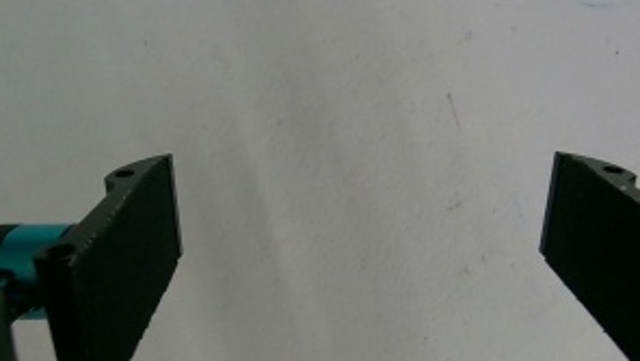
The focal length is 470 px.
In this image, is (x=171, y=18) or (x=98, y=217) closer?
(x=98, y=217)

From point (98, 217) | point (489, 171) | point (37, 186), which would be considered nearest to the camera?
point (98, 217)

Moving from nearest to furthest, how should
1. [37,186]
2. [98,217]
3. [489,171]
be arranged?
[98,217] → [37,186] → [489,171]

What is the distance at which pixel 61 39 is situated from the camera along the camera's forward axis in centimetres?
15.6

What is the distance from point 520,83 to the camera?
0.663 ft

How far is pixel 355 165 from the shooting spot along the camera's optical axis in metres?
0.186

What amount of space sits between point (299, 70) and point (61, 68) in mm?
84

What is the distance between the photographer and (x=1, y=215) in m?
0.156

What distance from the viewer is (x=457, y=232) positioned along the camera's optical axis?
0.200 m

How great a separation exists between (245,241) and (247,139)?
0.125 feet

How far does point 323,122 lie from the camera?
18.2 centimetres

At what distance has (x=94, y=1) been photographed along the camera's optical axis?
0.158m

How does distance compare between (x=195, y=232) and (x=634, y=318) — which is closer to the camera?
(x=634, y=318)

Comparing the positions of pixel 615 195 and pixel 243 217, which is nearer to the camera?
pixel 615 195

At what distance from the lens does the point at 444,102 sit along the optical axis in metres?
0.194

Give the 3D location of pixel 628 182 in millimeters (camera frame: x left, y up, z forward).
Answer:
(-55, 0, 85)

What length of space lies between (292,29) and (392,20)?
0.135ft

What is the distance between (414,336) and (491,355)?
38 mm

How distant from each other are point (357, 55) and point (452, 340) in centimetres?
12.5

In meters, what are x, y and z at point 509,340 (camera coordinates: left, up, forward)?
(-0.082, -0.069, 0.210)

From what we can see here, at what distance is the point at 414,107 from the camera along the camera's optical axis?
0.191 meters

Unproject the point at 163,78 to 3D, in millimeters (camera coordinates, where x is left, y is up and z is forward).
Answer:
(56, 37, 166)

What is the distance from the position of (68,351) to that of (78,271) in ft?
0.039
